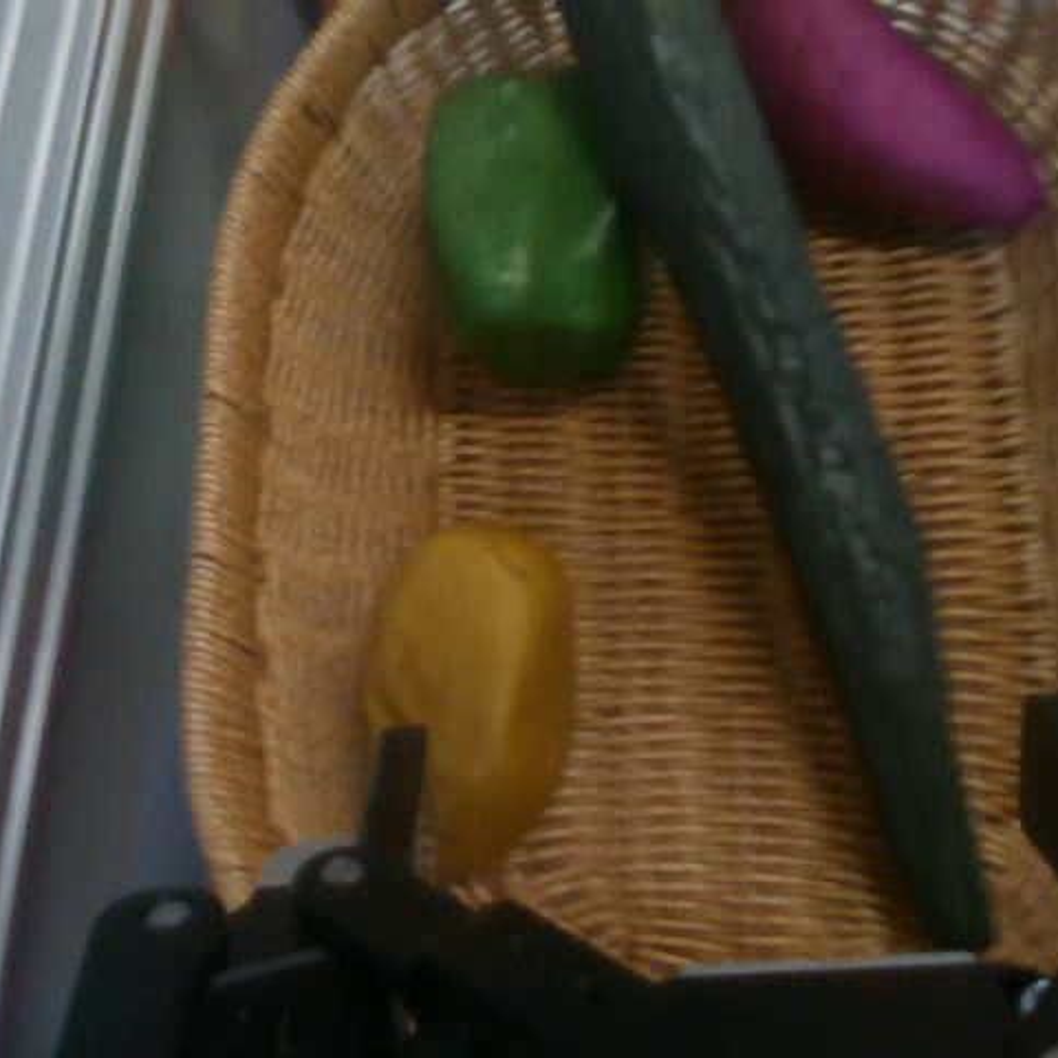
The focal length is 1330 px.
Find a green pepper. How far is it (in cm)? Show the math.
Pixel: (530, 230)
Endpoints: (492, 75), (568, 381)
Apparent size = √((568 − 492)² + (381 − 75)²) = 315 px
Actual size ≈ 9.0 cm
Depth = focal length × actual size ÷ apparent size = 1330 × 9.0 ÷ 315 = 38.0 cm
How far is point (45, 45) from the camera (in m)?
0.61
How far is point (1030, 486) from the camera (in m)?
0.36
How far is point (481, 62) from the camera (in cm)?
42.1
